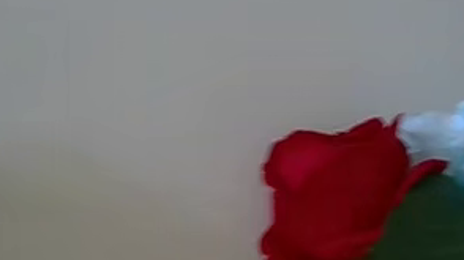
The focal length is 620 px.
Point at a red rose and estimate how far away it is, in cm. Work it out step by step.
Location: (322, 199)
Opposite edges: (267, 259), (387, 124)
Span in pixels = sqrt((387 - 267)^2 + (259 - 124)^2) = 181 px
Actual span ≈ 8.6 cm
Distance from the camera = focal length * actual span / span in pixels = 620 * 8.6 / 181 = 29.5 cm
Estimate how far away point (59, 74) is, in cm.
30.4
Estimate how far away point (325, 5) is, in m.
0.331
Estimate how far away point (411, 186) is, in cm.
26.8
